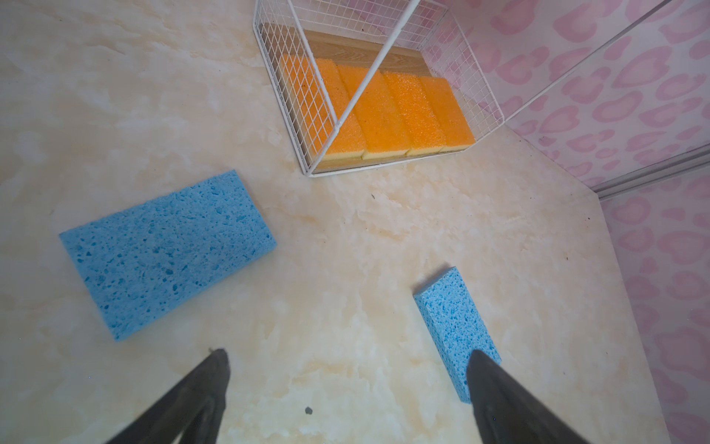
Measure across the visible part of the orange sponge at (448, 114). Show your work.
Actual size ≈ 12.2 cm
Edge pixels: (437, 77), (459, 150)
Size in pixels = √((459 - 437)² + (150 - 77)²) = 76 px
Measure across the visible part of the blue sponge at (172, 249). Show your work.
Actual size ≈ 7.5 cm
Edge pixels: (147, 202), (196, 293)
Size in pixels = √((196 - 147)² + (293 - 202)²) = 103 px
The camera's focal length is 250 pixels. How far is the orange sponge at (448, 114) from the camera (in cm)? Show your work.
Depth = focal length · actual size / size in pixels = 250 · 12.2 / 76 = 40.1 cm
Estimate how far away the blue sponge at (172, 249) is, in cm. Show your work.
Depth = focal length · actual size / size in pixels = 250 · 7.5 / 103 = 18.2 cm
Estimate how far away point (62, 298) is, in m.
0.16
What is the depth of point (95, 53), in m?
0.22
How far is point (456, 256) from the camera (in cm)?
34.7
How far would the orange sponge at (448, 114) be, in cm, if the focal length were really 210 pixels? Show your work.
Depth = focal length · actual size / size in pixels = 210 · 12.2 / 76 = 33.7 cm
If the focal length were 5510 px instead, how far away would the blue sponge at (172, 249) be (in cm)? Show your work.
Depth = focal length · actual size / size in pixels = 5510 · 7.5 / 103 = 401.2 cm
